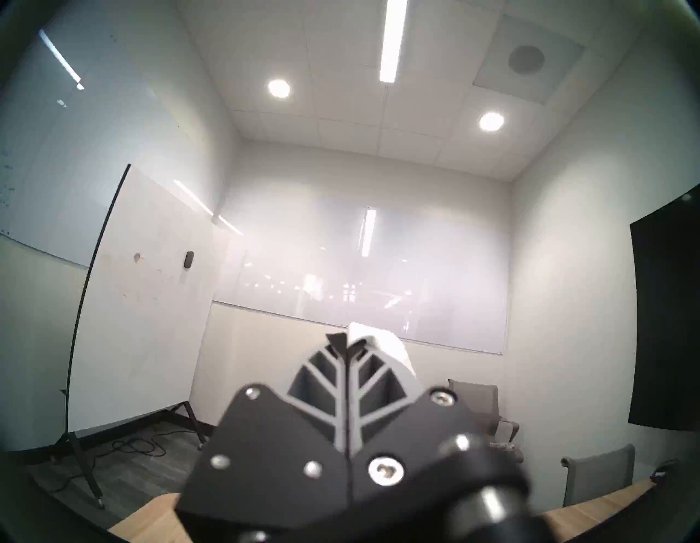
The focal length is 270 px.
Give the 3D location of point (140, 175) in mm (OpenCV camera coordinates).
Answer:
(-1141, -516, 1296)

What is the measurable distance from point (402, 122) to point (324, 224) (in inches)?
45.26

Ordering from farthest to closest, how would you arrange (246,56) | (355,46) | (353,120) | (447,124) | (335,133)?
(335,133) > (353,120) > (447,124) > (246,56) > (355,46)

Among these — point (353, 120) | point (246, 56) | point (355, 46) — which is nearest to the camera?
point (355, 46)

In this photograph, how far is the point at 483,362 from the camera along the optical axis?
7.327 feet

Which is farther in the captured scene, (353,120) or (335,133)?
(335,133)

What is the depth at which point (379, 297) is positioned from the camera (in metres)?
2.383

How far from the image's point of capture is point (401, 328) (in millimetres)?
2315

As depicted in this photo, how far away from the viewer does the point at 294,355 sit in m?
2.263

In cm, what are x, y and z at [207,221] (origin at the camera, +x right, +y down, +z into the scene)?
(-109.1, -37.8, 198.1)

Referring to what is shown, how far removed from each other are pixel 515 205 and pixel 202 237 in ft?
9.380

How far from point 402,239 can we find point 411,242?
92mm

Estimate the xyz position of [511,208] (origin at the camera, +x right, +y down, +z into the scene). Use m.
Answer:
(1.661, -0.623, 2.574)

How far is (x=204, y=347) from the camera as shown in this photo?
2.273 metres

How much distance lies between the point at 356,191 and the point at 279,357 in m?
1.739

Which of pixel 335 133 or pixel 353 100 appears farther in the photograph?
pixel 335 133

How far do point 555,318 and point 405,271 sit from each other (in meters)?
1.228

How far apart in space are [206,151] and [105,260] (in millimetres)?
1495

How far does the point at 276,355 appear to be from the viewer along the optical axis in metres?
2.264

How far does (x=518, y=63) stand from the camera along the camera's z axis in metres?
1.453

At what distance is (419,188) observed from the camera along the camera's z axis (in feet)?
8.760

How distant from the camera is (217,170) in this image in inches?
98.15

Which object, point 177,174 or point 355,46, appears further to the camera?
point 177,174
